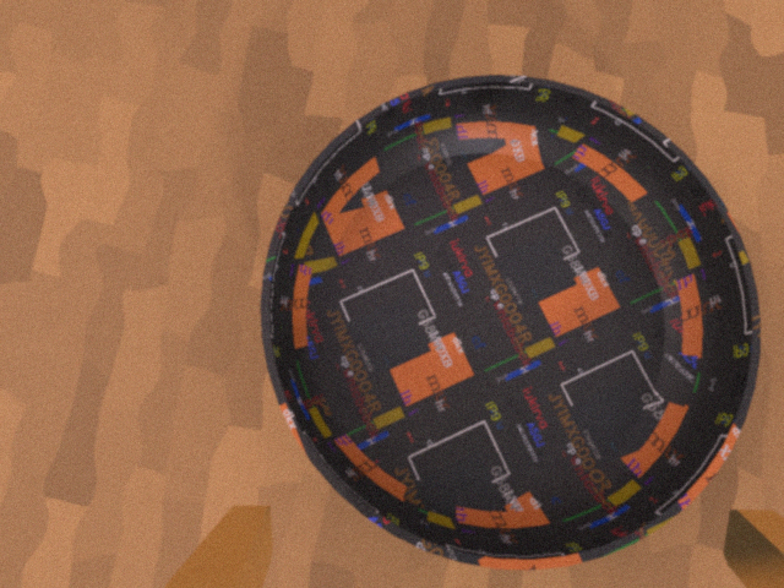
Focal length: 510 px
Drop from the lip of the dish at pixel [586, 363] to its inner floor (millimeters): 24 mm
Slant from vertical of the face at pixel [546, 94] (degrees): 3 deg
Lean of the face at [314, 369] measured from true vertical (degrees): 43 deg
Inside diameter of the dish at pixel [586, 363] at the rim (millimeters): 127 mm
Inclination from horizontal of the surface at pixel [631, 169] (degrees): 64 deg
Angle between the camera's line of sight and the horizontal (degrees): 79 deg
